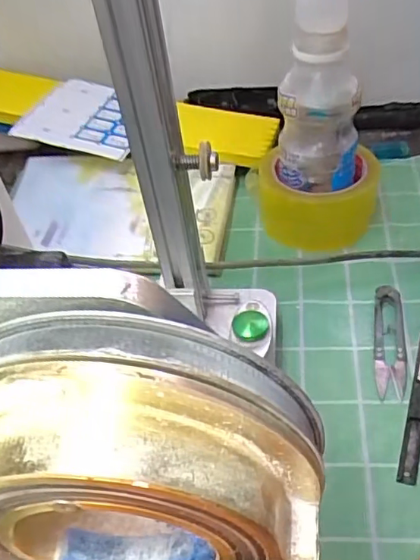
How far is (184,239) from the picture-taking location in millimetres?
340

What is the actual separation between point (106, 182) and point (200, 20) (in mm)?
181

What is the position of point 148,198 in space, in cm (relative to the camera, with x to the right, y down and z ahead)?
(-3.3, -4.3, 31.7)

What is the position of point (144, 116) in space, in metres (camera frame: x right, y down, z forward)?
(-0.031, -0.079, 0.291)

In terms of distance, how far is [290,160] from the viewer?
44.4 centimetres

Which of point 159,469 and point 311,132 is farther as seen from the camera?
point 311,132

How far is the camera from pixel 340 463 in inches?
12.40

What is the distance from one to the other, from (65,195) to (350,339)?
30.0 centimetres

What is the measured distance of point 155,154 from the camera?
30.4cm

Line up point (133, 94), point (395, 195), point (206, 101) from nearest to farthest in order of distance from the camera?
point (133, 94)
point (395, 195)
point (206, 101)

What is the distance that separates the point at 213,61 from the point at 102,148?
0.169m

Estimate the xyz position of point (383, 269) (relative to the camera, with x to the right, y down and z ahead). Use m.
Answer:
(0.144, -0.008, 0.442)

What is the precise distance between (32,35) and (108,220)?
0.252 metres

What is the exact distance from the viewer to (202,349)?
13.9 cm

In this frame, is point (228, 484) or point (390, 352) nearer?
point (228, 484)

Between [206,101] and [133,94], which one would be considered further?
[206,101]

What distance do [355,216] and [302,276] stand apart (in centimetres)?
6.6

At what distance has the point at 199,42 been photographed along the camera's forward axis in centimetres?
59.8

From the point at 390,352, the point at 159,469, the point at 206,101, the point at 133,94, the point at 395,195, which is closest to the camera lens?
the point at 159,469

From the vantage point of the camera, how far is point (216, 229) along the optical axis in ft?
1.579

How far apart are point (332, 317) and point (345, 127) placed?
143 millimetres

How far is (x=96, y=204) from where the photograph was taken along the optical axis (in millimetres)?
521

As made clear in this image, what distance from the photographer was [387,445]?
31.8 centimetres
